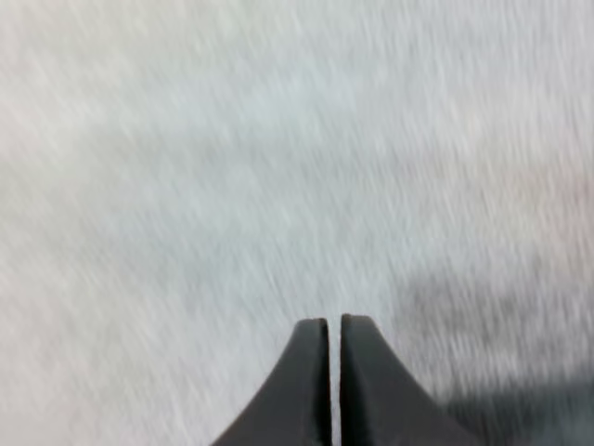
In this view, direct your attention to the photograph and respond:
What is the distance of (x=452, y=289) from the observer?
0.170 metres

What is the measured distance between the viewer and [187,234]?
24.1 centimetres

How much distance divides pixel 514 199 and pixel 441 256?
2.7 cm

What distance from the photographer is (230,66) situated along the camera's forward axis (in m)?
0.253

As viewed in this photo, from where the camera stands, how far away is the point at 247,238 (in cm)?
22.2

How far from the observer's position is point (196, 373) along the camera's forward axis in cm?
21.8

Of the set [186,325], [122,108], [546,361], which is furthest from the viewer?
[122,108]

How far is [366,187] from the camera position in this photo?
7.74 inches

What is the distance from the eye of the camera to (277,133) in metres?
0.227

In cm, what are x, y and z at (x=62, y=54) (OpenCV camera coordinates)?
(-14.5, -10.7, 34.4)

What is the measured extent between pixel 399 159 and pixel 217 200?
0.083m

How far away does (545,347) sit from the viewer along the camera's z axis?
0.152m

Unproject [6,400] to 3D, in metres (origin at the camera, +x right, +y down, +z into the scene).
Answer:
(-0.146, 0.083, 0.280)

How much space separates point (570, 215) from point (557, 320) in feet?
0.095

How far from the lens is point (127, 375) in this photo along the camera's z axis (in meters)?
0.238

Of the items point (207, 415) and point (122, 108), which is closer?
point (207, 415)

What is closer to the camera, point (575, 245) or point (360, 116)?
point (575, 245)

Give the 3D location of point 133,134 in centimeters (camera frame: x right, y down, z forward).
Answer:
(-8.5, -4.9, 28.4)

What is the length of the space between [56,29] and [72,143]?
3.66 inches

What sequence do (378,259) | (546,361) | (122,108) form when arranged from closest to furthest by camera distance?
(546,361), (378,259), (122,108)

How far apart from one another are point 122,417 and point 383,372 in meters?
0.180

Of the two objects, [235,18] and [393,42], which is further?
[235,18]
